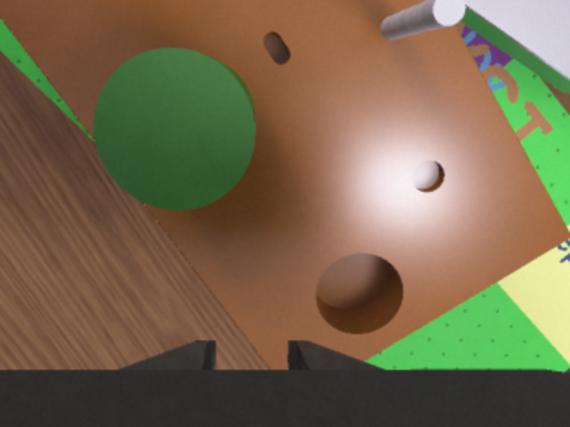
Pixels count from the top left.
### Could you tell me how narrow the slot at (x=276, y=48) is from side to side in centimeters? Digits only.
0.5

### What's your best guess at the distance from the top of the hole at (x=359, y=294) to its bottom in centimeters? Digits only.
1.8

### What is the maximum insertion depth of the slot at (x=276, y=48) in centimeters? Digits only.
0.9

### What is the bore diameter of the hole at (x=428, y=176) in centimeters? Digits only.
1.0

